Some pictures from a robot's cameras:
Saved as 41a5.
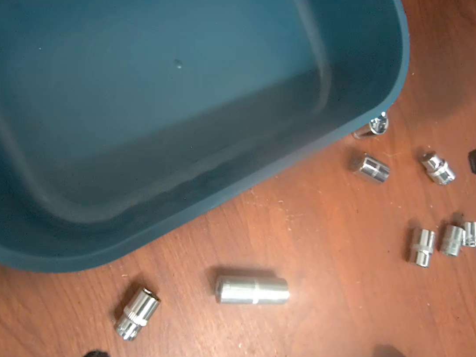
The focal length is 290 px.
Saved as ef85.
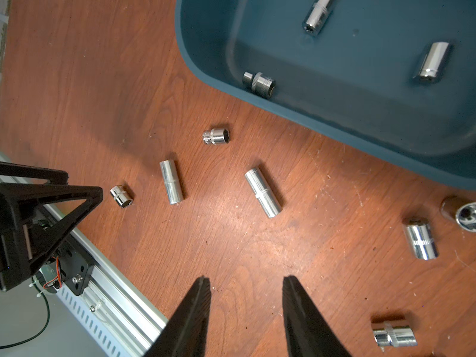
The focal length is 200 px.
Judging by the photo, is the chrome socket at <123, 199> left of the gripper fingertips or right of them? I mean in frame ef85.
Left.
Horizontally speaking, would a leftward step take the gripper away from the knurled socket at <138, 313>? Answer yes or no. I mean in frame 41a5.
No.
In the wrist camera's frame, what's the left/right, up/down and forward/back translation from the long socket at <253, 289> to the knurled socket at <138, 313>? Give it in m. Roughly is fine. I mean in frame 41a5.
Left: 0.07 m / down: 0.01 m / back: 0.02 m.
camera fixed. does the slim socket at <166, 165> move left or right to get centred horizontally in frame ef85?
Right.
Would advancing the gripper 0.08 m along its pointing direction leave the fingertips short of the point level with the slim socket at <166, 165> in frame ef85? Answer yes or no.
Yes.
